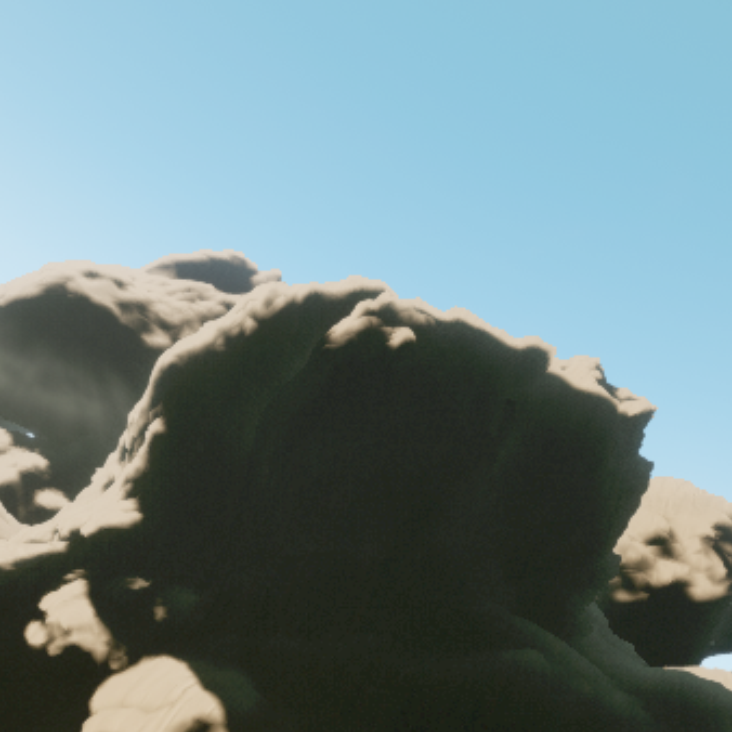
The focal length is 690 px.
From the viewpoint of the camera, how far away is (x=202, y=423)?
41130mm

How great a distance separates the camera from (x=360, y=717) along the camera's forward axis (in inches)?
1355

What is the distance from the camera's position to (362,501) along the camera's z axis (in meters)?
40.7

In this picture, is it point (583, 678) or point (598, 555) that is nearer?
point (583, 678)

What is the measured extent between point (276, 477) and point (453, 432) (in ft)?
36.0

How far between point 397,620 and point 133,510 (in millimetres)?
17471

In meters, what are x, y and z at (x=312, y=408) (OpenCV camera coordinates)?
(-3.03, 2.59, 38.65)

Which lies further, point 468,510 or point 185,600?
point 468,510

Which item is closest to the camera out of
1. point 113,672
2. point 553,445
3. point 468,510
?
point 113,672

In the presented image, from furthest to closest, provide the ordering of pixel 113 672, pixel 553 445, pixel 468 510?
pixel 553 445, pixel 468 510, pixel 113 672

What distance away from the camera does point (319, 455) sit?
4038 centimetres

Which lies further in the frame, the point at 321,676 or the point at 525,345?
the point at 525,345

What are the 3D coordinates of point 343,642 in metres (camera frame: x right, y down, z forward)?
(-1.27, 15.92, 37.67)

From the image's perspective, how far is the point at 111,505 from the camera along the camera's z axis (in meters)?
39.7

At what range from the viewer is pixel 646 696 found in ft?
132

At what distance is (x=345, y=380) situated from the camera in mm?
38764

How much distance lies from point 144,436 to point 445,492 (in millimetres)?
19161

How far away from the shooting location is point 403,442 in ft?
133

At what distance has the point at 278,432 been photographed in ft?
131

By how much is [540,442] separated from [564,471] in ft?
8.31

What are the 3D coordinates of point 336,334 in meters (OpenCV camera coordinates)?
(-1.77, -1.45, 40.06)

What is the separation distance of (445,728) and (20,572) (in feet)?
80.9

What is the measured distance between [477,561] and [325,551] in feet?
30.9
